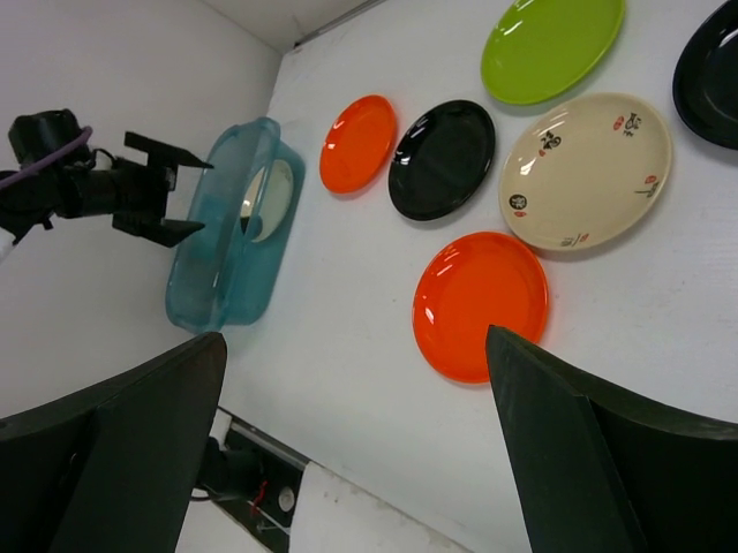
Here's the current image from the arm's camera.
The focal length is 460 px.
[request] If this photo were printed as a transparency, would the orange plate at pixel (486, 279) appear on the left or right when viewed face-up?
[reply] Right.
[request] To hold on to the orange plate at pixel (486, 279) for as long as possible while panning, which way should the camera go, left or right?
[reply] Right.
